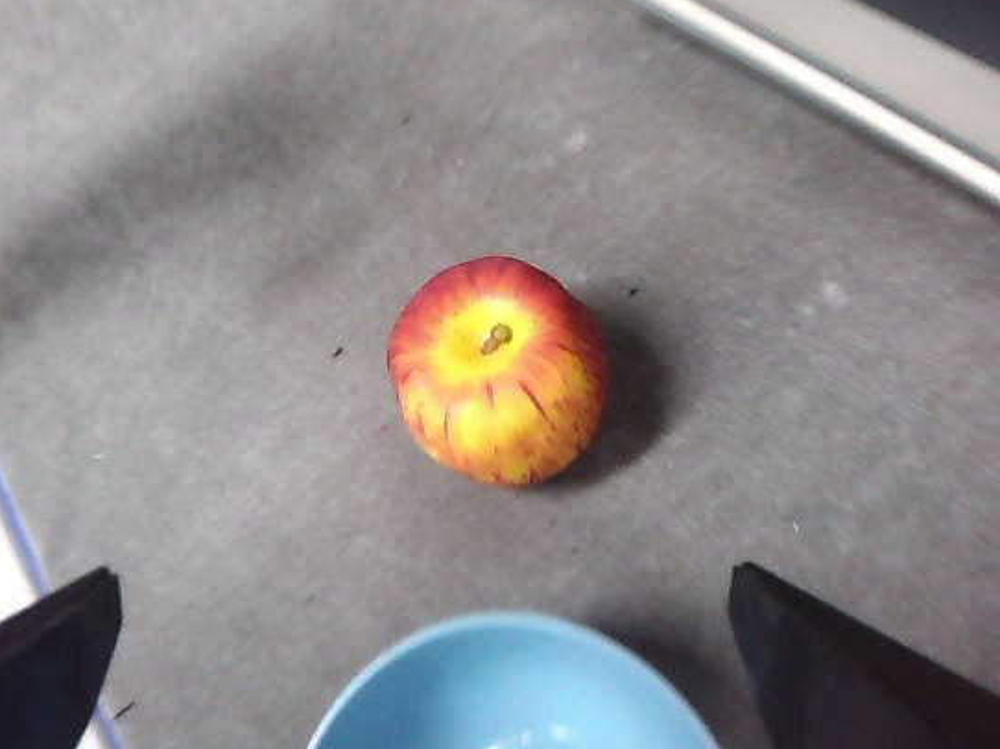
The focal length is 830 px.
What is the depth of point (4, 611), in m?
0.346
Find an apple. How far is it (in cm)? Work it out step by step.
Position in the image: (497, 371)
Edges: (397, 320), (600, 421)
Span in pixels = √((600 − 397)² + (421 − 320)²) = 227 px
Physical span ≈ 7.4 cm
Depth = focal length × physical span ÷ span in pixels = 830 × 7.4 ÷ 227 = 27.1 cm
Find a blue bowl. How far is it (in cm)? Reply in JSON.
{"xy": [519, 737], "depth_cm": 26.3}
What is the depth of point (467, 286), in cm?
26.9
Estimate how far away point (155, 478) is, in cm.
35.1
